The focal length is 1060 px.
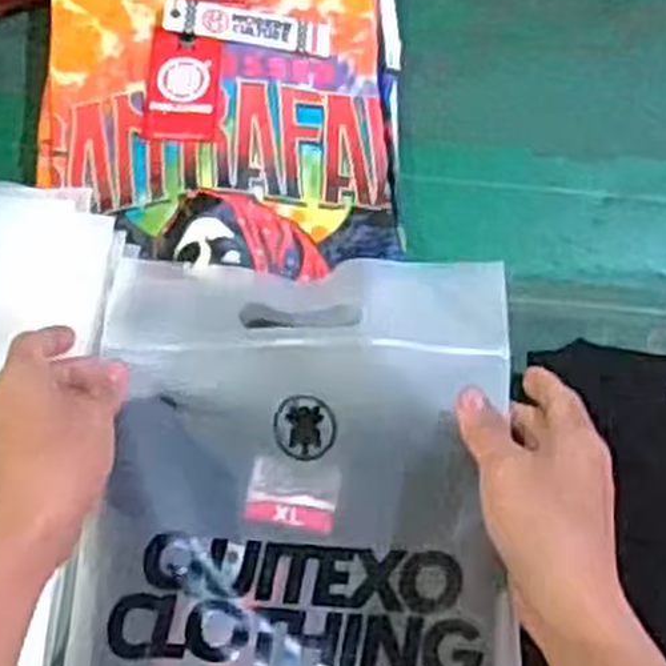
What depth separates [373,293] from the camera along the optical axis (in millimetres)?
627

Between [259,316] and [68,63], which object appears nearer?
[259,316]

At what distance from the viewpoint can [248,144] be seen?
2.247 ft

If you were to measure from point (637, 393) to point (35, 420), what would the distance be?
33.6cm

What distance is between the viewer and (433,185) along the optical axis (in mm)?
728

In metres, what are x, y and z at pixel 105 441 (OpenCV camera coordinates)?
(-0.117, 0.055, 0.545)

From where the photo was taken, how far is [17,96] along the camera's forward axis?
718mm

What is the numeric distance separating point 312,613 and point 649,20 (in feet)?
1.63

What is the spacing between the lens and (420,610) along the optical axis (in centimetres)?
57.8

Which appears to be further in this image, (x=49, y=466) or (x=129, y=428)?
(x=129, y=428)

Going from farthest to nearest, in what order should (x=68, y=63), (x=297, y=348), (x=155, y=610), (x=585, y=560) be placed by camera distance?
(x=68, y=63) > (x=297, y=348) > (x=155, y=610) > (x=585, y=560)

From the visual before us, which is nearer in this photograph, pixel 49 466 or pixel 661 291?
pixel 49 466

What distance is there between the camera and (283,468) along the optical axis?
1.982 feet

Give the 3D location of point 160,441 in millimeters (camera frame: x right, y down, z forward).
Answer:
(-100, 62, 612)

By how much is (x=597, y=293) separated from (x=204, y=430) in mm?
276

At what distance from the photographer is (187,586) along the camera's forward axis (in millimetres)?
566

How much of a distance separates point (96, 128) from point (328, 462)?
0.27 meters

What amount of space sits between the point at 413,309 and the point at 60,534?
0.771ft

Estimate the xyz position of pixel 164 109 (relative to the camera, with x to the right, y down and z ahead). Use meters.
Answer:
(-0.112, -0.148, 0.687)

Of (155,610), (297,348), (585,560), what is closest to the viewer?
(585,560)

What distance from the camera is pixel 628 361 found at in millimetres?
644

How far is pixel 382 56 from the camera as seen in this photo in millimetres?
741

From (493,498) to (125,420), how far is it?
0.22 metres
